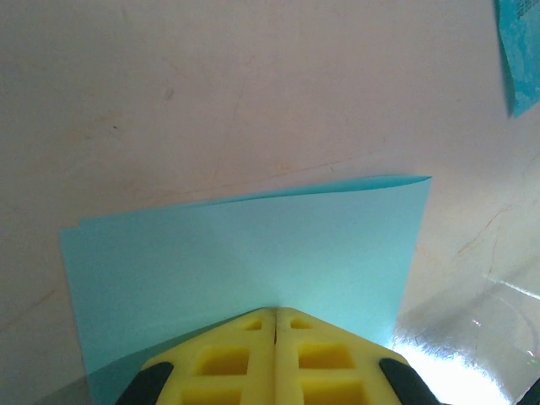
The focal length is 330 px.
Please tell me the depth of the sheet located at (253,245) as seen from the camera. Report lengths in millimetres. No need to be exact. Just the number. 82
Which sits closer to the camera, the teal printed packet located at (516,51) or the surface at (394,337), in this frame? teal printed packet located at (516,51)
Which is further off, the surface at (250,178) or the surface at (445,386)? surface at (445,386)
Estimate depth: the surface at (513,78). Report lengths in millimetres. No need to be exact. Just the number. 122
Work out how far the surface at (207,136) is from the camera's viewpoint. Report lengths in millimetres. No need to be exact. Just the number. 67
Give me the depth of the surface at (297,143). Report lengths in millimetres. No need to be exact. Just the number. 79
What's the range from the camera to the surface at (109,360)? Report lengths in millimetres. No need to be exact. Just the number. 70
